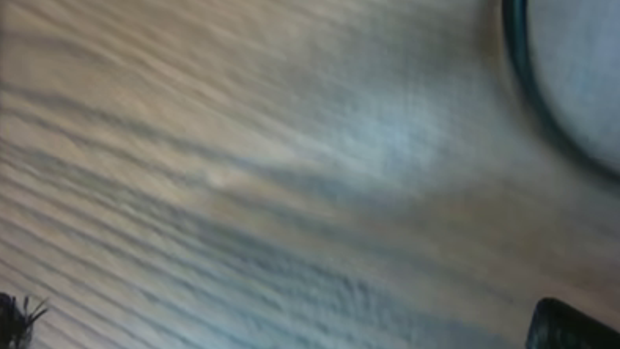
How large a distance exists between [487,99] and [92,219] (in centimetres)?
12.8

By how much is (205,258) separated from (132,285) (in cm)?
2.9

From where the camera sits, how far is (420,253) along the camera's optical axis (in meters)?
0.140

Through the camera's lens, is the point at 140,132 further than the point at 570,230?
Yes

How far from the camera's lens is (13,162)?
17.6cm

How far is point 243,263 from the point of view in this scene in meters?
0.155

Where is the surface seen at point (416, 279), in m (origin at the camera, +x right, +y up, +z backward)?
(0.028, -0.028, -0.141)

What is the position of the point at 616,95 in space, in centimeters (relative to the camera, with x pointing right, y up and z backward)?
(7.2, 1.9, -12.2)

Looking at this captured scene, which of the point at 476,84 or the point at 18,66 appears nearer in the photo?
the point at 476,84

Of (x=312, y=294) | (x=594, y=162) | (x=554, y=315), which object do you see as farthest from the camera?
(x=312, y=294)

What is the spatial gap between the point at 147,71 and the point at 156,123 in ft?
0.054

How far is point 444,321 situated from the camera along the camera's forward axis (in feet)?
0.461

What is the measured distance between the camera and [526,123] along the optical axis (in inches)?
5.05

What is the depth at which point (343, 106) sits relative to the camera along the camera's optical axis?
140 mm

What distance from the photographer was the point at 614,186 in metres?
0.125

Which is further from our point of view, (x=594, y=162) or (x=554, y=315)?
(x=594, y=162)

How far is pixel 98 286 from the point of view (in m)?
0.171

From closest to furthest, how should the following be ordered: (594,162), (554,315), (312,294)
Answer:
(554,315) < (594,162) < (312,294)

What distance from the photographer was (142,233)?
164 mm

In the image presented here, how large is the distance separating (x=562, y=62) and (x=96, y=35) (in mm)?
136

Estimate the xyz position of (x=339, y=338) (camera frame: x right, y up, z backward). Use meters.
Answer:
(0.008, -0.046, -0.149)

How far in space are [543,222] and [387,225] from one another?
38 millimetres

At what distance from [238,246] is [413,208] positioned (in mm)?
53
